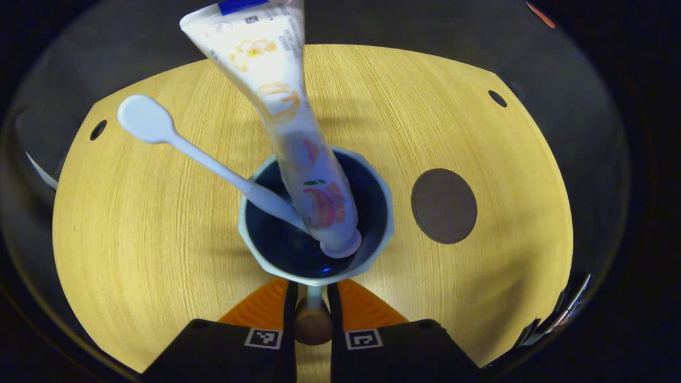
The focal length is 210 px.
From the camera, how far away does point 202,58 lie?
0.852ft

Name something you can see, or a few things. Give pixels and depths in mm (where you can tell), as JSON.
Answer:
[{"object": "cup", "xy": [269, 237]}, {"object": "thin handle", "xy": [313, 311], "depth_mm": 97}, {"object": "table", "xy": [143, 220], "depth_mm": 175}]

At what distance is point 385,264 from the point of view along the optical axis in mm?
204

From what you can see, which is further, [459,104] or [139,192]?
[459,104]

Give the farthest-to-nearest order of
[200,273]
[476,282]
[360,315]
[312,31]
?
[312,31] → [476,282] → [200,273] → [360,315]

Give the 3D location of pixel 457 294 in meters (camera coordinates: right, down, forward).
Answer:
(0.151, 0.144, 0.201)

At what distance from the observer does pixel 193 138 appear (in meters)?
0.219

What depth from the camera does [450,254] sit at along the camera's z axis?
21.5 centimetres

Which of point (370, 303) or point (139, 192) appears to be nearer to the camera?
point (370, 303)

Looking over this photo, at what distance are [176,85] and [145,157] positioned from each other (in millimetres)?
171

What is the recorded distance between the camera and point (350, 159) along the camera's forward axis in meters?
0.118

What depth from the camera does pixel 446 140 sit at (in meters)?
0.266

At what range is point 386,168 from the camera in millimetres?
238

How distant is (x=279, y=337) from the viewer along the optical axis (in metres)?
0.063

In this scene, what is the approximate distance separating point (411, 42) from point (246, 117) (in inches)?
14.11

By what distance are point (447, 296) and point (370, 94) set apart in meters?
0.322

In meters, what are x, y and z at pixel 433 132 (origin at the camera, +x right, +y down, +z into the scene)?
(0.134, -0.091, 0.266)

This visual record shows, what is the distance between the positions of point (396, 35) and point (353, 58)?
11.2 cm
